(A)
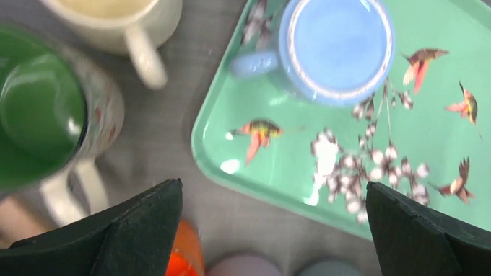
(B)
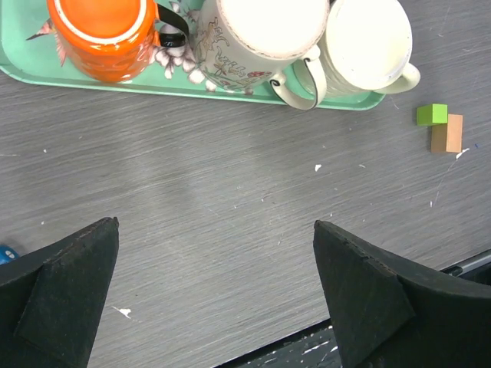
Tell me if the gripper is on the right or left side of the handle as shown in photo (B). Left.
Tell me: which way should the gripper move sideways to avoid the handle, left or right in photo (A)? Right.
